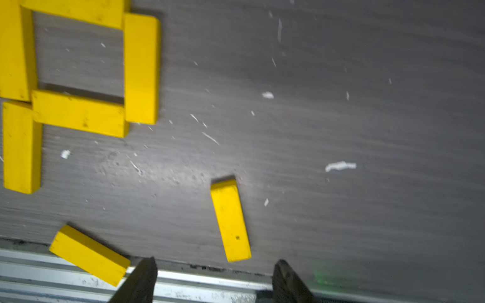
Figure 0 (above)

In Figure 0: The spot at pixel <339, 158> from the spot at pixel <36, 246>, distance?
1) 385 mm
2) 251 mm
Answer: 1
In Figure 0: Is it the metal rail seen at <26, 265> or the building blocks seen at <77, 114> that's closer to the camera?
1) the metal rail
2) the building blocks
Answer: 2
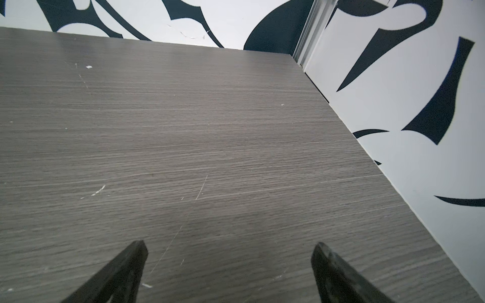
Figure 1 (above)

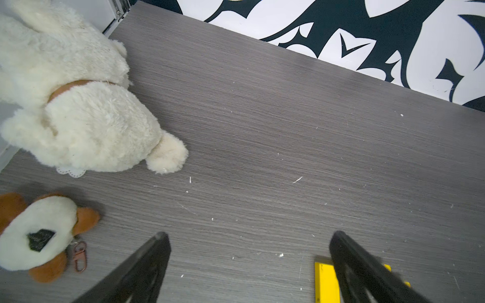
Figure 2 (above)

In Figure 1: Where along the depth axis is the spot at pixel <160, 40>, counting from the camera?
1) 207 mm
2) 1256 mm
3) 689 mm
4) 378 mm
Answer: 4
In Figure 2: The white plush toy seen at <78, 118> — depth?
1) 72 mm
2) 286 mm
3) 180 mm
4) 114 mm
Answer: 3
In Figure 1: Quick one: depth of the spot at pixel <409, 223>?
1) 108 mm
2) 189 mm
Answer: 2
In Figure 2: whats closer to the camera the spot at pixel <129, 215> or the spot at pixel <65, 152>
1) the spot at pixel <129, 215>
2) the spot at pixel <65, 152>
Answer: 2
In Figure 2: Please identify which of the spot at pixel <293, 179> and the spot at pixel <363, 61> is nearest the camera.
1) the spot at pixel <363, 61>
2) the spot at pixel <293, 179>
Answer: 2
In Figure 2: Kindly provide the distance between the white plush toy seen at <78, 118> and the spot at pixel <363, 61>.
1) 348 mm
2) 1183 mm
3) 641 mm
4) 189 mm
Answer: 3
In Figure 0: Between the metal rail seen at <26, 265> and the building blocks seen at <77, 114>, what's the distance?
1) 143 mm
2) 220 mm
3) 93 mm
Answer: 2
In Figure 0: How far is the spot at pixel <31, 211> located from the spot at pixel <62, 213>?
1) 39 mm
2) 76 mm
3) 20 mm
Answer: 1
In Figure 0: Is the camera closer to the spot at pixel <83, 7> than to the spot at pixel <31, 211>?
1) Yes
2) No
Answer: 1
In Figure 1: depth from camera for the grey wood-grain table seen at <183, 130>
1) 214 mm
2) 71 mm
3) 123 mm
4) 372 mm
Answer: 1
